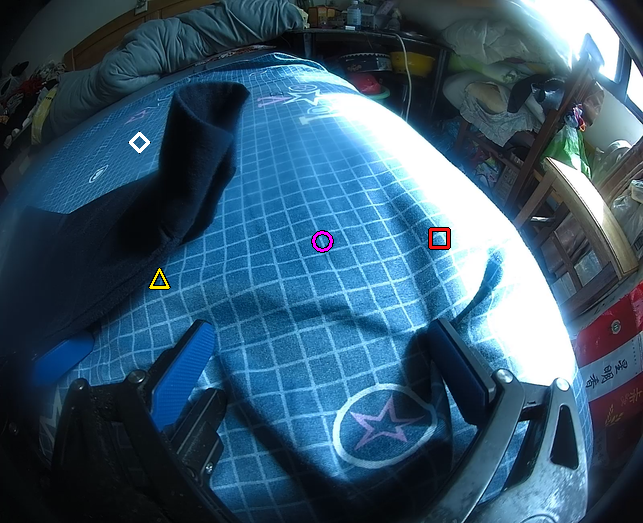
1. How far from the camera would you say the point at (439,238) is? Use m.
approx. 0.124 metres
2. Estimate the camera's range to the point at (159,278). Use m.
approx. 0.123 metres
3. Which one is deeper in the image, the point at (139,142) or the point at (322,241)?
the point at (139,142)
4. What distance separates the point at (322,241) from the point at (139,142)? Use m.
approx. 0.354 metres
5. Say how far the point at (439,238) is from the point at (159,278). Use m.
approx. 0.161 metres
